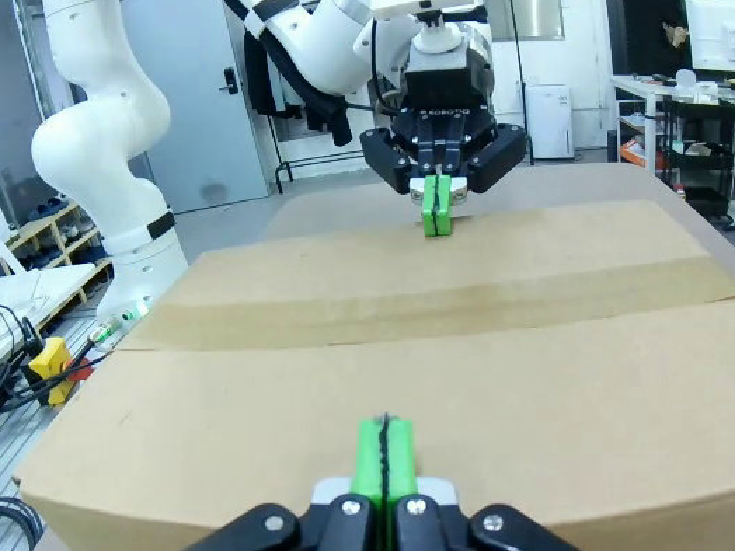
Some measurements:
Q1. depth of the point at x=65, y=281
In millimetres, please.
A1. 944

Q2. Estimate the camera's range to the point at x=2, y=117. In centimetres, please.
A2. 254.0

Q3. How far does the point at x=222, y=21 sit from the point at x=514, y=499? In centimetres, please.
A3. 383.3

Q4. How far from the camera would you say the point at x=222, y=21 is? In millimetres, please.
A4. 3254

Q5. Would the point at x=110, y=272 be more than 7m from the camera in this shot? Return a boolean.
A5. False

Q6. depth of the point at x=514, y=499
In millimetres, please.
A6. 139

